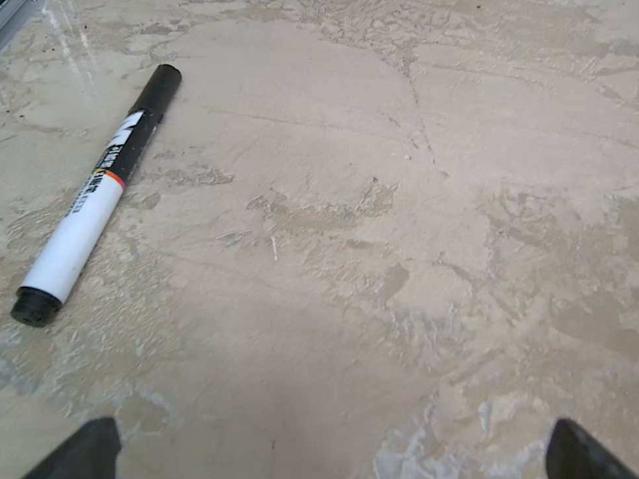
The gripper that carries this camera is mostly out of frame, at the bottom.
(1) What's the left-right separation from the fingertips to the marker?
A. right 0.098m
B. left 0.098m
Solution: B
(2) Camera distance of the marker?
A. 0.195m
B. 0.132m
Solution: A
